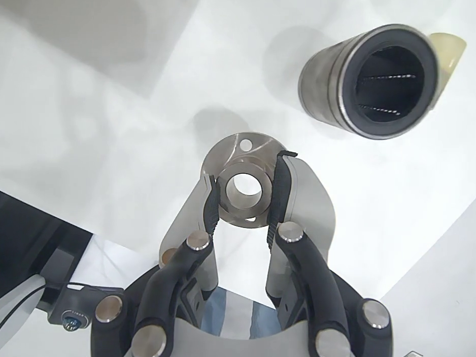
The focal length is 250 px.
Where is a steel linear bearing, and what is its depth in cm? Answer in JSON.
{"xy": [329, 86], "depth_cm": 11.9}
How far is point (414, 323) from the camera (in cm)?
109.7
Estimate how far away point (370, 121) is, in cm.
11.9
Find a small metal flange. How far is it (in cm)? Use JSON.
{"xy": [248, 202], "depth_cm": 12.5}
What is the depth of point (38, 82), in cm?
16.6
